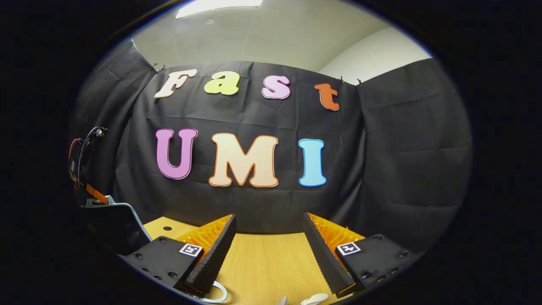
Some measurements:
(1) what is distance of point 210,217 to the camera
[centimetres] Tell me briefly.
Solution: Measured from the camera, point 210,217 is 62.2 centimetres away.
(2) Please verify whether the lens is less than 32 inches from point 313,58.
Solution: no
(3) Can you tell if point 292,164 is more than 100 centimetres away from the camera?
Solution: no
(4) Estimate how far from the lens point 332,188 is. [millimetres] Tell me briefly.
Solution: Looking through the camera, point 332,188 is about 765 millimetres away.
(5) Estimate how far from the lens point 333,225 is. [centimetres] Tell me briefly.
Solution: Along the camera's viewing axis, point 333,225 is 11.0 centimetres out.
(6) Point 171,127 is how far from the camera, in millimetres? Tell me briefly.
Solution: Point 171,127 is at a depth of 615 millimetres.
